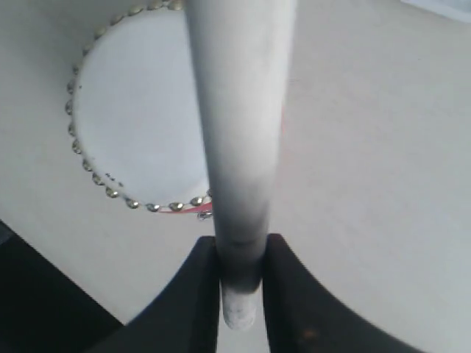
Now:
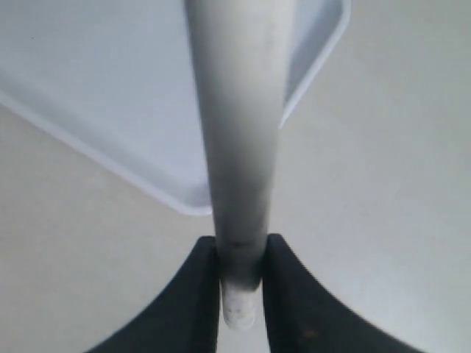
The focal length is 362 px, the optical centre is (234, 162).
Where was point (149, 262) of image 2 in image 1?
[433, 86]
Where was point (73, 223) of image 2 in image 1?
[356, 59]
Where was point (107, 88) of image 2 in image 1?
out of view
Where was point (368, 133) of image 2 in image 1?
out of view
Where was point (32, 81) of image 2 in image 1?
out of view
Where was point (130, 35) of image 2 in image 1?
out of view
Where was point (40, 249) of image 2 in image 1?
[329, 87]
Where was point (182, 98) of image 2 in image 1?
out of view
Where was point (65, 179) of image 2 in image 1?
[344, 19]
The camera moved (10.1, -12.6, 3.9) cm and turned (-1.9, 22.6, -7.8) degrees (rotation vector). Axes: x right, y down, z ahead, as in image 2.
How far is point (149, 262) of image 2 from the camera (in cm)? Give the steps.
In image 1: (433, 86)
Lens distortion: small
Corrected for the turn = (433, 86) rotated by (1.9, -22.6, 7.8) degrees = (282, 99)
Shift in y = 99 − 262 = -163 px
Pixels from centre = 99 − 162 = -63 px
Depth = (focal length × move down − pixels from centre × move ahead) / shift = (362 × (-12.6) − (-63) × 3.9) / (-163) = (-4561.2 − (-245.7)) / (-163) = -4315.5 / (-163) = 26.5 cm
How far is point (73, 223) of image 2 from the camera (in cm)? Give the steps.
In image 1: (356, 59)
Lens distortion: small
Corrected for the turn = (356, 59) rotated by (1.9, -22.6, 7.8) degrees = (223, 59)
Shift in y = 59 − 223 = -164 px
Pixels from centre = 59 − 162 = -103 px
Depth = (focal length × move down − pixels from centre × move ahead) / shift = (362 × (-12.6) − (-103) × 3.9) / (-164) = (-4561.2 − (-401.7)) / (-164) = -4159.5 / (-164) = 25.4 cm
